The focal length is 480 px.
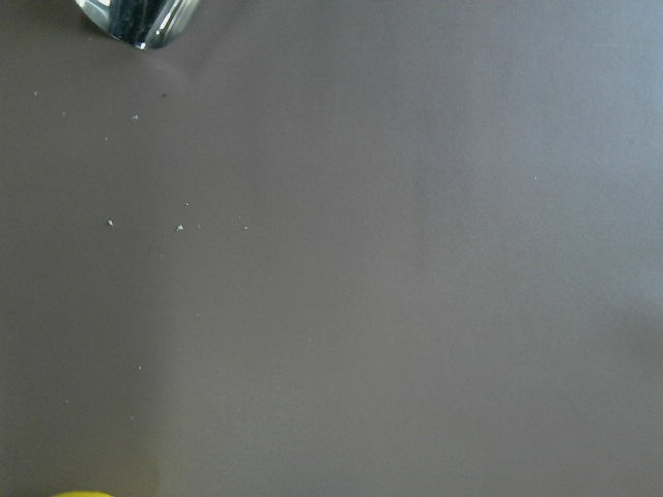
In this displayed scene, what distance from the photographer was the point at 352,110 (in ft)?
0.950

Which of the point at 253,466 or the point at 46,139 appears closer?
the point at 46,139

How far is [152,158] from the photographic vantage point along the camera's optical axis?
279 millimetres

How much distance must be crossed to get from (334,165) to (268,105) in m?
0.052

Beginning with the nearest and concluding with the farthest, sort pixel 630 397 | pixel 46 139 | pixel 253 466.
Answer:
pixel 46 139 < pixel 253 466 < pixel 630 397

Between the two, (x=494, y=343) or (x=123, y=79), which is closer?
(x=123, y=79)

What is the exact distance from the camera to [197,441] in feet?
0.960

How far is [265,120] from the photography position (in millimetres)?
284

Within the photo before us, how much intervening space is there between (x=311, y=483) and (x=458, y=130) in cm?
23.9

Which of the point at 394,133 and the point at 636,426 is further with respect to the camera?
the point at 636,426

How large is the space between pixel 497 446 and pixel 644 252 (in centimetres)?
16.1

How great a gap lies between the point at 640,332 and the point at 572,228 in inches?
3.44

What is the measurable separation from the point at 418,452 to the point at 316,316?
11.2 centimetres

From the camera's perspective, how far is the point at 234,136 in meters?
0.283

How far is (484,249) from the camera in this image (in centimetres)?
30.4

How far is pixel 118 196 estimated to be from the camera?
0.278 meters

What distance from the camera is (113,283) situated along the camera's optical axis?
0.281 m

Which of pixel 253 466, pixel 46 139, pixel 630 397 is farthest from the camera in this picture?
pixel 630 397

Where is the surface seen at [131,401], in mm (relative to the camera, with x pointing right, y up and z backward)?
(-121, -92, -287)

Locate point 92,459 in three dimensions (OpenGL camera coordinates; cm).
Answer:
(-14.4, -12.7, -28.6)

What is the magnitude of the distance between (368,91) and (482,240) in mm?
117

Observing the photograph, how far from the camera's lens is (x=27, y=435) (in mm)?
281

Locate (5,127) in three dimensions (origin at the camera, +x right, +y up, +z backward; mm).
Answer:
(-184, 67, -269)
